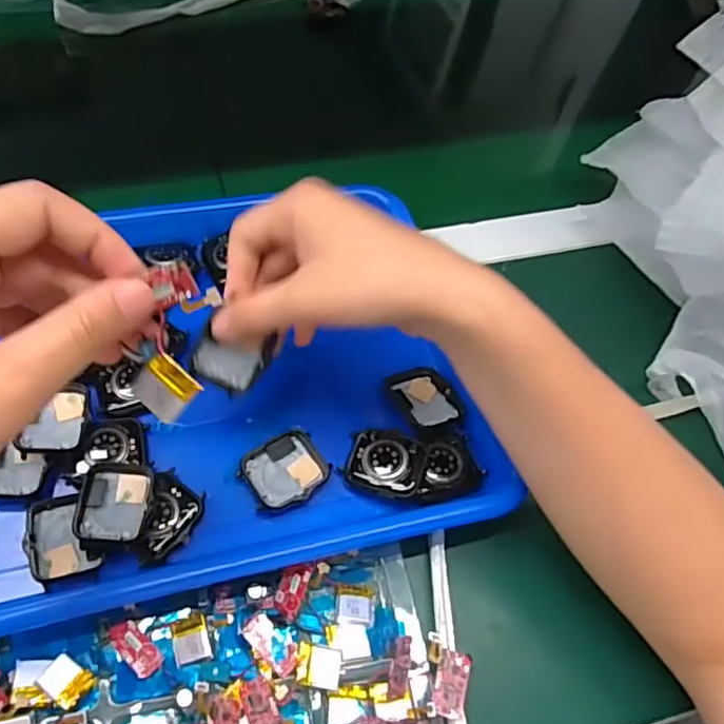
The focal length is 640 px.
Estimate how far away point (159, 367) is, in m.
0.211
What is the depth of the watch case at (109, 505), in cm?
32.5
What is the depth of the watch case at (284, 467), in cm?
34.9
